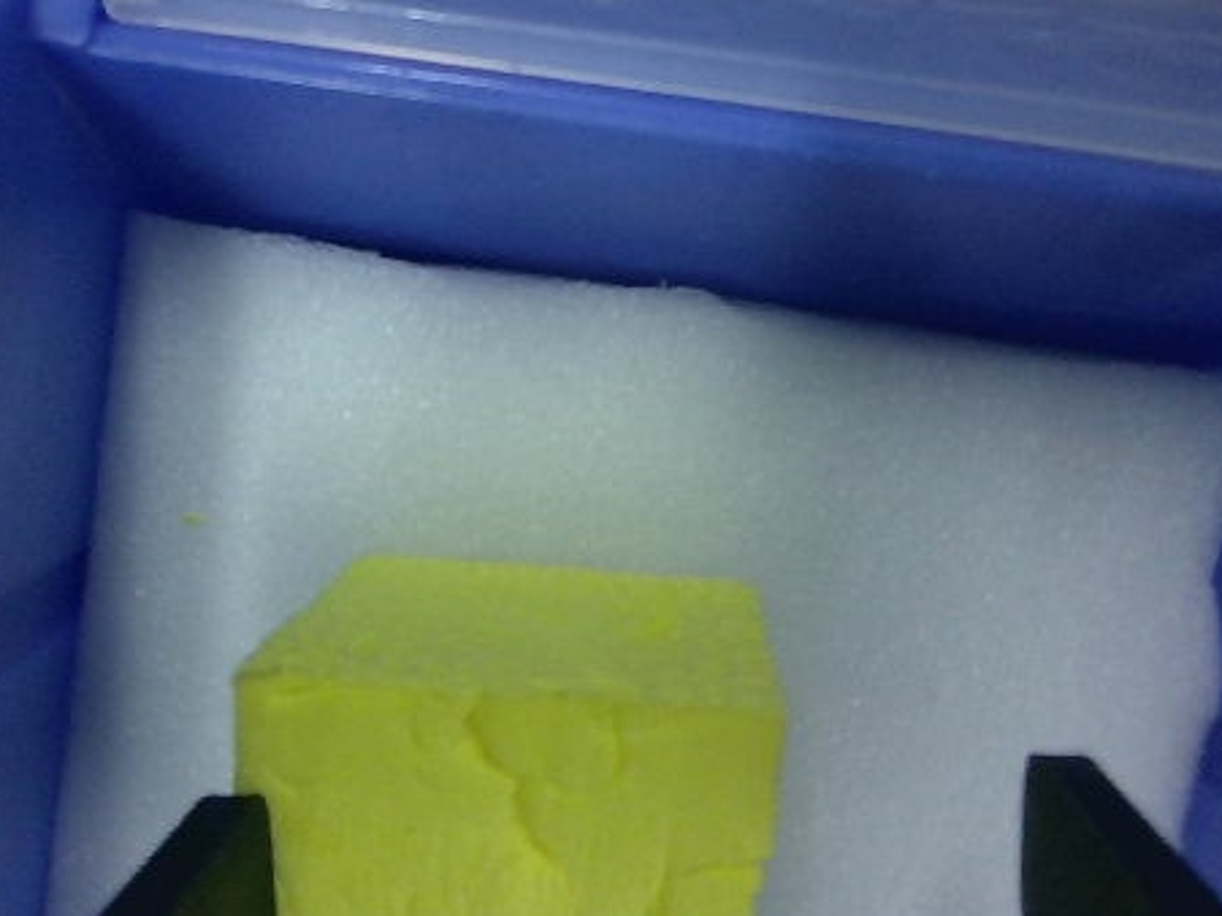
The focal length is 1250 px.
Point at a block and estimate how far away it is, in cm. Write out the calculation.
Pixel: (510, 765)
Edge pixels: (239, 772), (778, 772)
Apparent size = 778 - 239 = 539 px
Physical size ≈ 5.7 cm
Distance from the camera = focal length · physical size / apparent size = 1250 · 5.7 / 539 = 13.2 cm
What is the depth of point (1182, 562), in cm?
18.7
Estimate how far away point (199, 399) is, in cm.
19.0
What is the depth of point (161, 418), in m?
0.190
